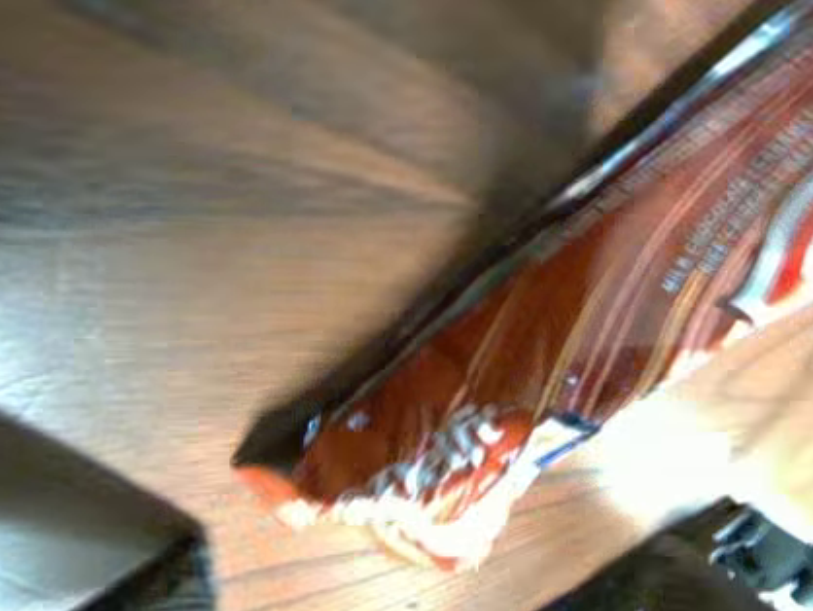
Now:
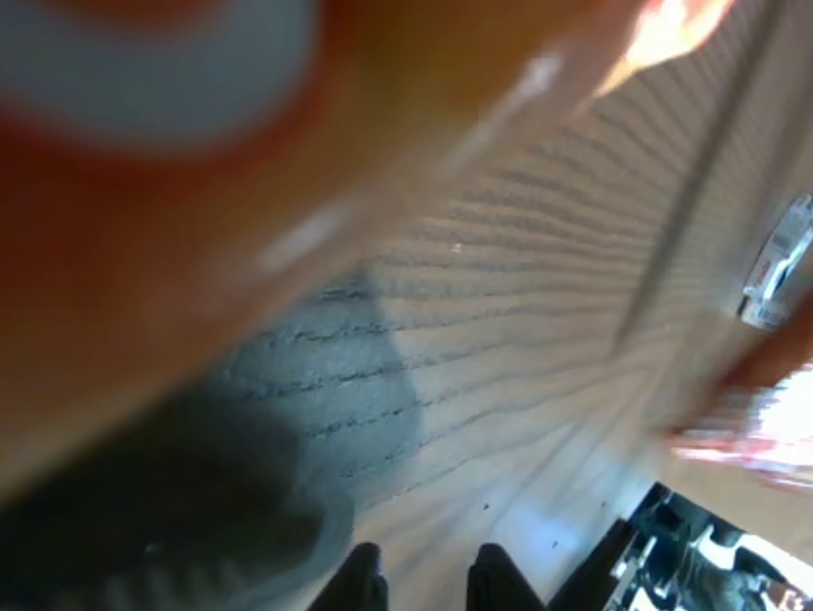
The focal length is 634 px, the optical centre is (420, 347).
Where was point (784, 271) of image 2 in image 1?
out of view
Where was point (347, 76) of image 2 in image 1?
out of view
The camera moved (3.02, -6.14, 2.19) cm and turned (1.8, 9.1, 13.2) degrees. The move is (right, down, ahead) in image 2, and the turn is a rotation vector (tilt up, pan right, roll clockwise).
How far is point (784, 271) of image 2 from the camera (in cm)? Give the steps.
Same point in image 1: out of view, so can't triangulate
Depth ~ 54.0 cm
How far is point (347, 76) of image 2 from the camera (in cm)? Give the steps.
Same point in image 1: out of view, so can't triangulate
Depth ~ 5.3 cm
